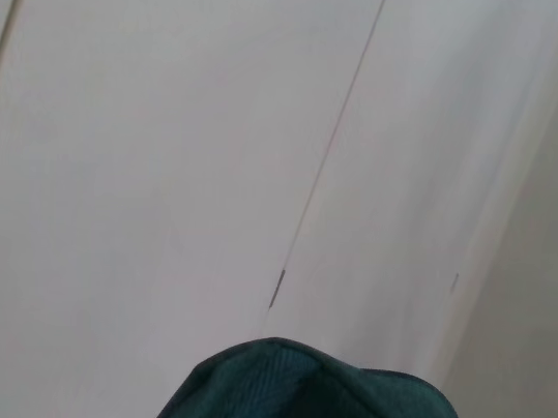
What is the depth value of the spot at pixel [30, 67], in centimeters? 32.6
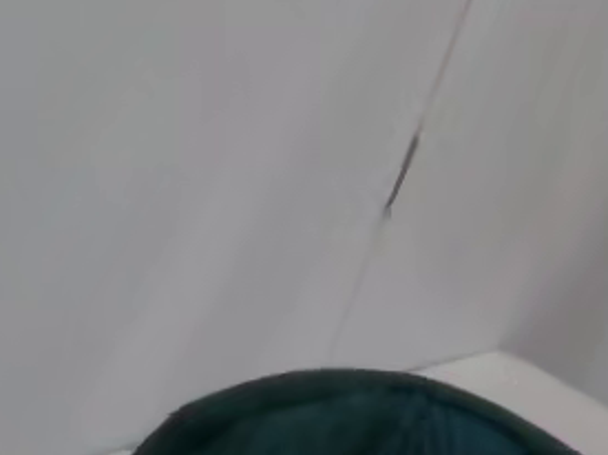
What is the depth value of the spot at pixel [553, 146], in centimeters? 79.0
